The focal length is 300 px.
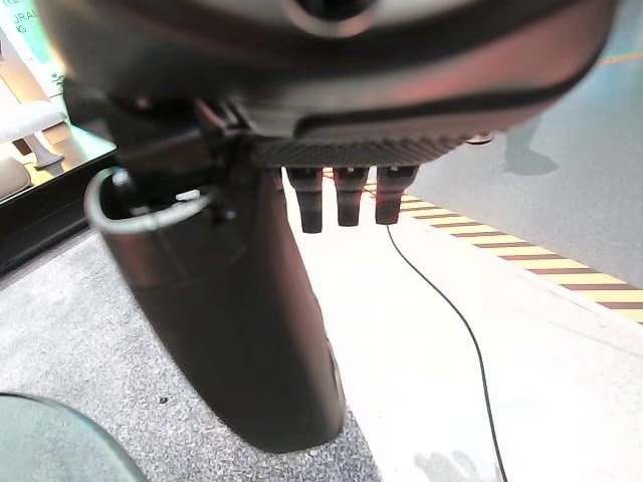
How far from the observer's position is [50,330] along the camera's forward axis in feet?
2.234

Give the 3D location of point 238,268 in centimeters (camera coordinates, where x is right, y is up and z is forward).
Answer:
(-1.7, -0.3, 6.1)

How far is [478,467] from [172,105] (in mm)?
393

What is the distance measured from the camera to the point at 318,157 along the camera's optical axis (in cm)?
7.4

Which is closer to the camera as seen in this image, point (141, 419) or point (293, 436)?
point (293, 436)

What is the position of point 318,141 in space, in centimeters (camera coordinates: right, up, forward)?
(-0.1, 2.4, 6.6)

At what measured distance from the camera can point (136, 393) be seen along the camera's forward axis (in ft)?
1.672

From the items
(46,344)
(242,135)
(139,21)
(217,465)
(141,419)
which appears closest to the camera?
(139,21)

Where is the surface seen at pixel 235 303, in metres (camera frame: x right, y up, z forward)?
(-0.018, -0.011, 0.061)

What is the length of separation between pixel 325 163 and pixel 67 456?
62.2cm

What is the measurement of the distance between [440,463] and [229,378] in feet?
1.138

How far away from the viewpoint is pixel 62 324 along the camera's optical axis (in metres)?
0.685

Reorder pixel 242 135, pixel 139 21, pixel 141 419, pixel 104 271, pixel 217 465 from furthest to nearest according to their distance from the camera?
pixel 104 271, pixel 141 419, pixel 217 465, pixel 242 135, pixel 139 21

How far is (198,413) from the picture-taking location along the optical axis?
0.449 meters

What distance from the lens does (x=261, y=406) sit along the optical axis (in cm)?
7.0

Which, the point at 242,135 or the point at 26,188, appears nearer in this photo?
the point at 242,135

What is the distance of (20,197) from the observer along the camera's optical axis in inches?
33.03

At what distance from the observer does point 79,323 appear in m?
0.674

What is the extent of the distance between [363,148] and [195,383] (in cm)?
6.4

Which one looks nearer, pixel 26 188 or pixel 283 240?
pixel 283 240

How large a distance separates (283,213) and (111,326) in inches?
29.13

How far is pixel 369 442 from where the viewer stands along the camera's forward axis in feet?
1.144

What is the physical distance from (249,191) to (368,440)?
375 mm
